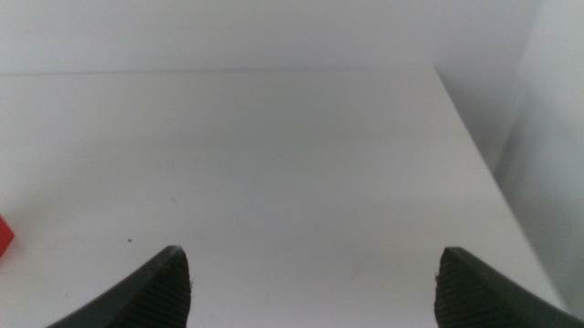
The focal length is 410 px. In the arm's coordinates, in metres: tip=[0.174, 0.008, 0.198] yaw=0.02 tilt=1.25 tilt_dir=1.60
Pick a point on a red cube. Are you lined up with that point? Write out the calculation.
Red cube: pixel (5, 239)
Going straight down, the gripper lands: below the picture
Gap right in the picture ~ -0.279 m
Gap up in the picture ~ 0.181 m
Picture right, in the arm's axes = (cos(yaw), sin(yaw)) = (cos(0.02), sin(0.02)) = (1.000, 0.020)
Picture up, in the arm's axes = (-sin(yaw), cos(yaw)) = (-0.020, 1.000)
Move = gap right * picture right + gap up * picture up = -0.279 * (1.000, 0.020) + 0.181 * (-0.020, 1.000) = (-0.283, 0.175) m
New position = tip + move = (0.174, 0.008) + (-0.283, 0.175) = (-0.109, 0.183) m
Distance to move = sqrt((-0.283)**2 + 0.175**2) = 0.333 m
Lined up (within 0.02 m)? 0.333 >= 0.02, so no
